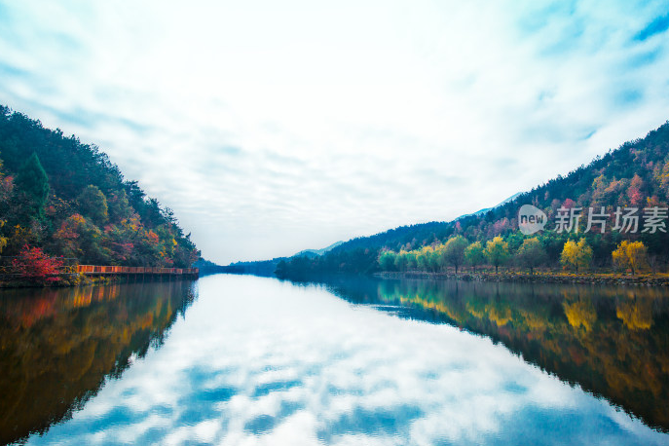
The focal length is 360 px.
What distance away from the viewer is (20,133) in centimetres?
5746

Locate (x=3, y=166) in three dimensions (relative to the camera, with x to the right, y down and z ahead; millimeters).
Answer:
(-43088, -7441, 48289)

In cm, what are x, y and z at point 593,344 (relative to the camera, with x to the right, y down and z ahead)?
(962, 449, 1312)

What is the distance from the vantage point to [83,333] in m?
14.4

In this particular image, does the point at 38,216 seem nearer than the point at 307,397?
No

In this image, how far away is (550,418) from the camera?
7240 millimetres

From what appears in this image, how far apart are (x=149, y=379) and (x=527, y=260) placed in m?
71.2

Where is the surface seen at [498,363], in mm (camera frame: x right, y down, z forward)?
(5239, 4489, 11390)

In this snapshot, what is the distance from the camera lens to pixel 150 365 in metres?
10.9

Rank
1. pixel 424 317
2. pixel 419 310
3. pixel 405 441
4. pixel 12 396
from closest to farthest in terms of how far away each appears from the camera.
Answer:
pixel 405 441
pixel 12 396
pixel 424 317
pixel 419 310

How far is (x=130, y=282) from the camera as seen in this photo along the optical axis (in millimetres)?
57266

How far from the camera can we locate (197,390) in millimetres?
8949

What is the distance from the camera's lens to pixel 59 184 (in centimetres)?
5729

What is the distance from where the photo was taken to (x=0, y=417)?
6.80 metres

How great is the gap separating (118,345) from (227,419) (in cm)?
802

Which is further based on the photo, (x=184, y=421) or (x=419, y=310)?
(x=419, y=310)

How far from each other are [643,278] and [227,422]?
2331 inches

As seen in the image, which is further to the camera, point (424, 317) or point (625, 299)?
point (625, 299)

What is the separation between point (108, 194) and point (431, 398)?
242 ft

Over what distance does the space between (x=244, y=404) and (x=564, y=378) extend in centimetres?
841

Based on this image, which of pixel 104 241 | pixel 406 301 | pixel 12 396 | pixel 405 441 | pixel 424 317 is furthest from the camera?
pixel 104 241

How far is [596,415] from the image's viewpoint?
287 inches

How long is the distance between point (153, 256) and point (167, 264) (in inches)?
384
